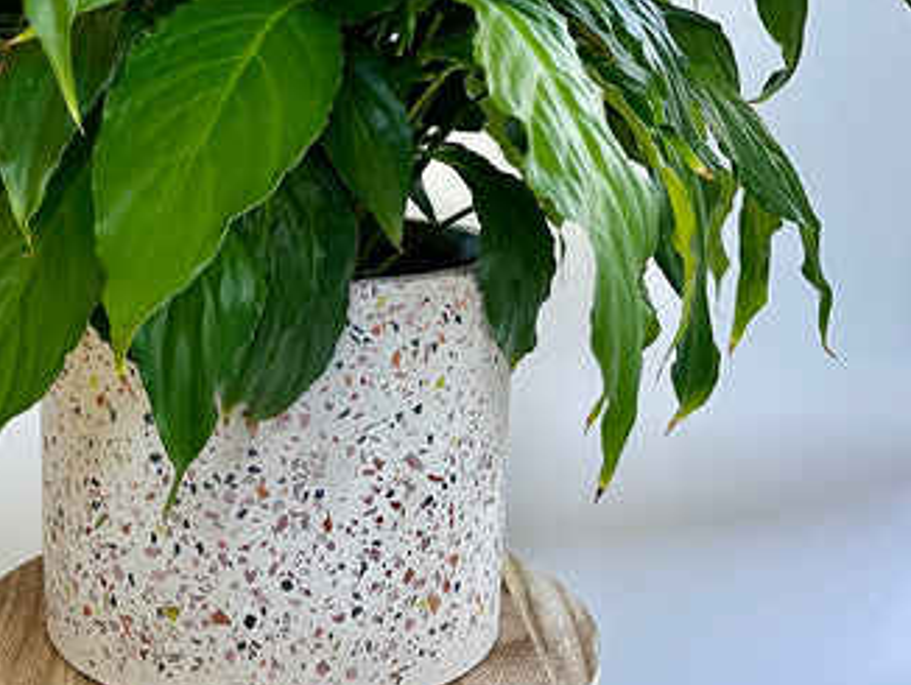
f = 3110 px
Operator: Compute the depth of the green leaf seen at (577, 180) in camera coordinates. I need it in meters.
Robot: 0.917
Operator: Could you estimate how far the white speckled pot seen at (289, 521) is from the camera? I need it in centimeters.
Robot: 101.9
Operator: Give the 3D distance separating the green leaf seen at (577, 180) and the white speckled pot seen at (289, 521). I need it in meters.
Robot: 0.175
